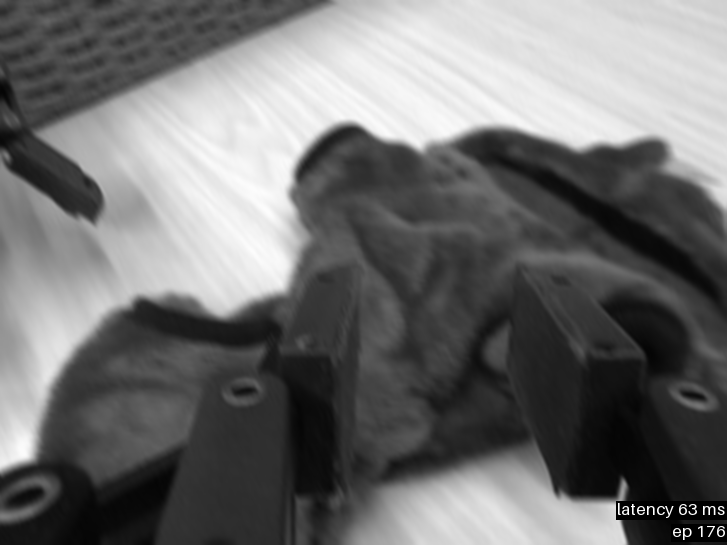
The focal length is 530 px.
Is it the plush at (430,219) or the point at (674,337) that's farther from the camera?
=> The plush at (430,219)
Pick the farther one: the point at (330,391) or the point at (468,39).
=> The point at (468,39)
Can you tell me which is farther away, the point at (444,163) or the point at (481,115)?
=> The point at (481,115)
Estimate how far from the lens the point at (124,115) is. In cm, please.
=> 31.9 centimetres
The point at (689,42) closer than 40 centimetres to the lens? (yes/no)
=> Yes
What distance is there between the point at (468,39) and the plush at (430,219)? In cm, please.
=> 18.9 centimetres
